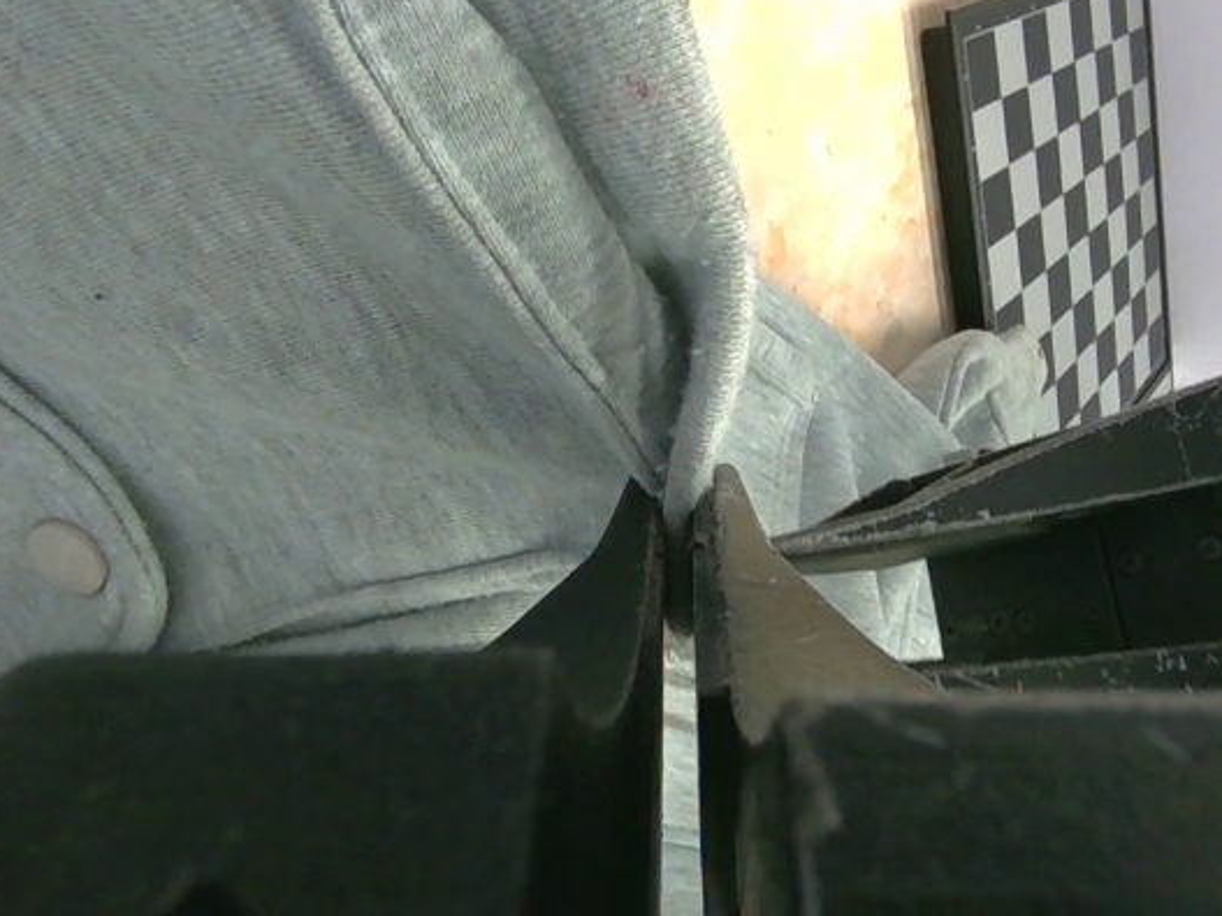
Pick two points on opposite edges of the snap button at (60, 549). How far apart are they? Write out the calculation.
Real size ~ 1.7 cm
Endpoints: (35, 525), (101, 590)
Apparent size = sqrt((101 - 35)**2 + (590 - 525)**2) = 93 px
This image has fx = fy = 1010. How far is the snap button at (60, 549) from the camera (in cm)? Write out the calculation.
Depth = focal length * real size / apparent size = 1010 * 1.7 / 93 = 18.5 cm
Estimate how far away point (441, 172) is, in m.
0.121
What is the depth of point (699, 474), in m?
0.128
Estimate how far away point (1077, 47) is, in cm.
60.1
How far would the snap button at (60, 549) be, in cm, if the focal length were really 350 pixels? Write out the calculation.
Depth = focal length * real size / apparent size = 350 * 1.7 / 93 = 6.4 cm
